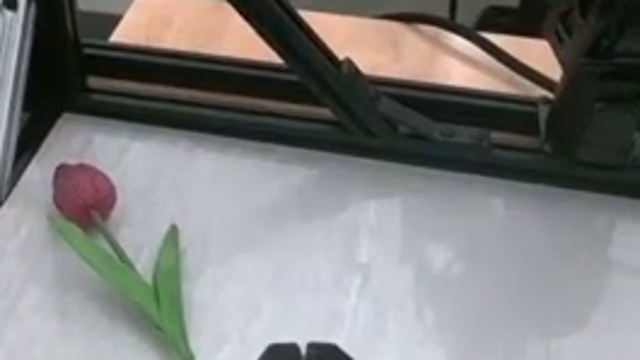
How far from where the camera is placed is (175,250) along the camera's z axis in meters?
0.43

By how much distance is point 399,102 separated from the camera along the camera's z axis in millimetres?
560

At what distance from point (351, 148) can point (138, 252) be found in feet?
0.53

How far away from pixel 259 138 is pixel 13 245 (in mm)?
178

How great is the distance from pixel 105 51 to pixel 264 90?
0.400 ft

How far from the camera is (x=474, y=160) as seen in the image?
520 millimetres

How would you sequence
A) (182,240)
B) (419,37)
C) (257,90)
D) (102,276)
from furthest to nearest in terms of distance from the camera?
(419,37)
(257,90)
(182,240)
(102,276)

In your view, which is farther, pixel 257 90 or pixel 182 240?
pixel 257 90

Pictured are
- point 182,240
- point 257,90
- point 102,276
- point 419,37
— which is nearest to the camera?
point 102,276

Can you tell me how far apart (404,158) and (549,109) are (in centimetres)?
10.1

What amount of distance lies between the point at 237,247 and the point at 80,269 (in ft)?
0.30

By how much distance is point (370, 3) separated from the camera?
2456 mm

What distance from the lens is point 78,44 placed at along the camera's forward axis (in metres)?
0.52

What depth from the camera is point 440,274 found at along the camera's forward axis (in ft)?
1.48

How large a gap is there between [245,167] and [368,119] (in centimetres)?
8.5

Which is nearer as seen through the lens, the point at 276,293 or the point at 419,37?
the point at 276,293

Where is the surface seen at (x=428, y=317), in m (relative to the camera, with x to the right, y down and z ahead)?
(0.057, 0.075, 0.427)

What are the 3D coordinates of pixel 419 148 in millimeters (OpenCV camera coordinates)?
(62, -19, 518)

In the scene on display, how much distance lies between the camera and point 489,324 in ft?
1.40

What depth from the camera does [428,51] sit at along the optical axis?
639 mm

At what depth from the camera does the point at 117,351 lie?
1.274 feet

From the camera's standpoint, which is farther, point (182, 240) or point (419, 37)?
point (419, 37)

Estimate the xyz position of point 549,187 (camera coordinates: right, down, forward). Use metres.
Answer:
(0.145, 0.006, 0.520)
